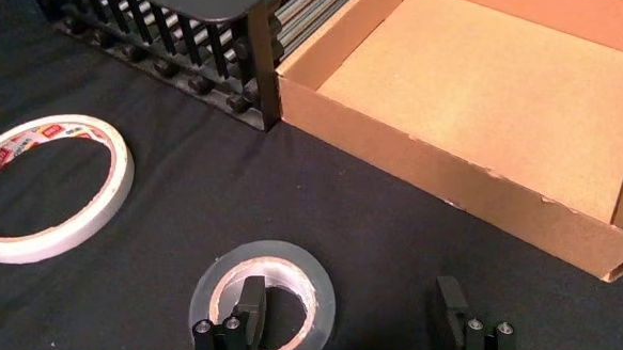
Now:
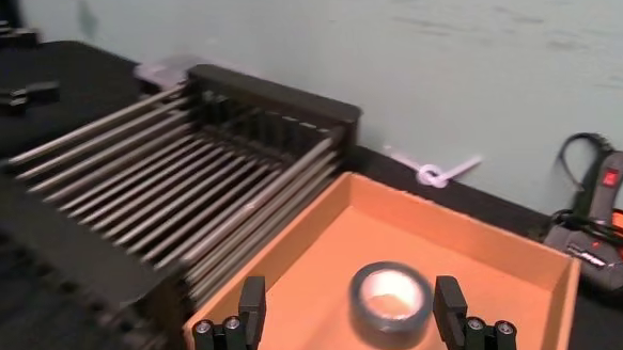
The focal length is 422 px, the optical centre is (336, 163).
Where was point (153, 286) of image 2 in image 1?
[250, 5]
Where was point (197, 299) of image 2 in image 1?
[284, 46]
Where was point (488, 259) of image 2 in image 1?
[581, 31]
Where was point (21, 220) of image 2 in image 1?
out of view
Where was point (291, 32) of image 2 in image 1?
out of view
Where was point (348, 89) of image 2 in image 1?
out of view
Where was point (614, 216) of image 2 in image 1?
out of view
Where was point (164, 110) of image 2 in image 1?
out of view
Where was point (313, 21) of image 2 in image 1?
out of view
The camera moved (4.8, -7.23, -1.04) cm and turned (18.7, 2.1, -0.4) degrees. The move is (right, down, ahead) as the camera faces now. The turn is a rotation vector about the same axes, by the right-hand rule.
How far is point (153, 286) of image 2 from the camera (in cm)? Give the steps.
Same point in image 1: (250, 5)
Lens distortion: small
With the camera's turn undone = (250, 5) rotated by (-18.7, -2.1, 0.4) degrees = (240, 148)
Parallax in y = 148 − 286 = -138 px
Pixels from centre = 148 − 163 = -15 px
Depth = (focal length × move down − pixels from centre × move ahead) ÷ parallax = (422 × (-7.23) − (-15) × (-1.04)) ÷ (-138) = (-3051.06 − 15.6) ÷ (-138) = -3066.66 ÷ (-138) = 22.2 cm
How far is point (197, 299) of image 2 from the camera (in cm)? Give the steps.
Same point in image 1: (284, 46)
Lens distortion: small
With the camera's turn undone = (284, 46) rotated by (-18.7, -2.1, 0.4) degrees = (271, 186)
Parallax in y = 186 − 299 = -113 px
Pixels from centre = 186 − 163 = 23 px
Depth = (focal length × move down − pixels from centre × move ahead) ÷ parallax = (422 × (-7.23) − 23 × (-1.04)) ÷ (-113) = (-3051.06 − (-23.92)) ÷ (-113) = -3027.14 ÷ (-113) = 26.8 cm
